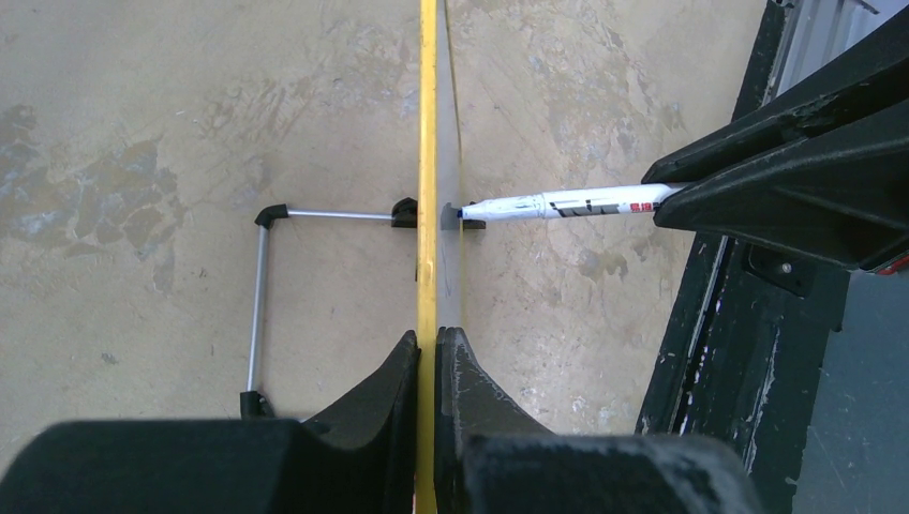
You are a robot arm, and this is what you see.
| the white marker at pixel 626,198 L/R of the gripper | right |
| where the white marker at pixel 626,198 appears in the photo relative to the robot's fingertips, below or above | above |
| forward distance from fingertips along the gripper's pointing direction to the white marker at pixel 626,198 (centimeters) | 5 |
